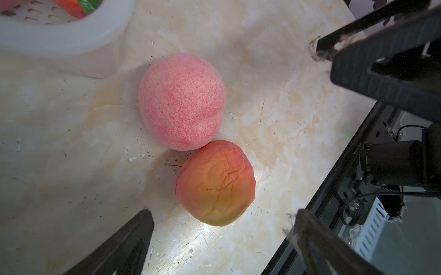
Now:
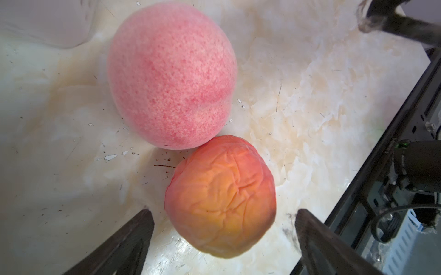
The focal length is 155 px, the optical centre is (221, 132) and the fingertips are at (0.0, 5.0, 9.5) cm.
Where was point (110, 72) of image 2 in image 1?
[143, 99]
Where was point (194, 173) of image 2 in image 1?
[197, 165]
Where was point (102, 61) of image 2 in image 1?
[126, 86]
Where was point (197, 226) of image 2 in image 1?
[200, 200]
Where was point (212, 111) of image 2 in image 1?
[209, 122]
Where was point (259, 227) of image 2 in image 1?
[242, 200]
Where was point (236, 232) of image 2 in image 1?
[226, 203]
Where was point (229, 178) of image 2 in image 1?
[221, 167]
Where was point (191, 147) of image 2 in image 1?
[194, 148]
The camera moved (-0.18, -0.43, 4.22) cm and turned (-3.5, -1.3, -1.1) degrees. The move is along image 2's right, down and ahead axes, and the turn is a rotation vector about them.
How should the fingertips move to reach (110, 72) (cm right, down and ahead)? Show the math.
Match in image 1: (143, 99)
Lens distortion: small
Without the rotation = (143, 99) rotated by (3.5, 1.3, 1.1) degrees = (147, 88)
Disparity in x = 147 - 110 = 37 px
Pixels from centre = 147 - 221 = -74 px
Depth = (focal length * move right - pixels from centre * move ahead) / disparity = (155 * (-0.18) - (-74) * 4.22) / 37 = (-27.9 - (-312.28)) / 37 = 284.38 / 37 = 7.7 cm
Right of the camera ~ -5.6 cm
Down from the camera ~ -2.8 cm
From the fingertips = (right, down, depth) - fingertips = (-5.6, -2.8, 7.7) - (0.0, 5.0, 9.5) = (-5.6, -7.8, -1.8) cm
Between the fingers? no
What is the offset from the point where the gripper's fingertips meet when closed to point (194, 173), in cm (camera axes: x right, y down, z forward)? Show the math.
Match in image 1: (197, 165)
Lens distortion: small
Without the rotation = (197, 165) rotated by (3.5, 1.3, 1.1) degrees = (200, 155)
Disparity in y = 155 - 173 = -18 px
Pixels from centre = 155 - 132 = 23 px
Depth = (focal length * move down - pixels from centre * move ahead) / disparity = (155 * (-0.43) - 23 * 4.22) / (-18) = (-66.65 - 97.06) / (-18) = -163.71 / (-18) = 9.1 cm
Right of the camera = (x - centre x) * depth / focal length = (194 - 221) * 9.1 / 155 = -1.6 cm
Down from the camera = (y - centre y) * depth / focal length = (173 - 132) * 9.1 / 155 = 2.4 cm
From the fingertips = (right, down, depth) - fingertips = (-1.6, 2.4, 9.1) - (0.0, 5.0, 9.5) = (-1.6, -2.6, -0.4) cm
Between the fingers? no
